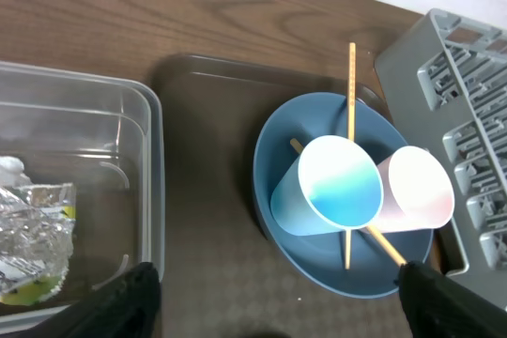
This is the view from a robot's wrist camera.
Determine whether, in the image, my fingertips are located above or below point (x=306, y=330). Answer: above
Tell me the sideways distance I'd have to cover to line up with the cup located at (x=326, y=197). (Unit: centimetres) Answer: right: 5 cm
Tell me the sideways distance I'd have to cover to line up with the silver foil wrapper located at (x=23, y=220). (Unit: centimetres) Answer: left: 16 cm
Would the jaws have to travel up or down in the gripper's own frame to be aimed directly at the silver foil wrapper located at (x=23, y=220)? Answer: down
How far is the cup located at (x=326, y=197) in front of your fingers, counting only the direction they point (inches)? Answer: 7 in
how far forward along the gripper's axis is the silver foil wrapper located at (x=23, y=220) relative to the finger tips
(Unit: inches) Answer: 3 in
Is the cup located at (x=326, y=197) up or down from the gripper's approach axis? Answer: down
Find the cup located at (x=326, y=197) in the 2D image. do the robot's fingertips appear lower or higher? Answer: lower
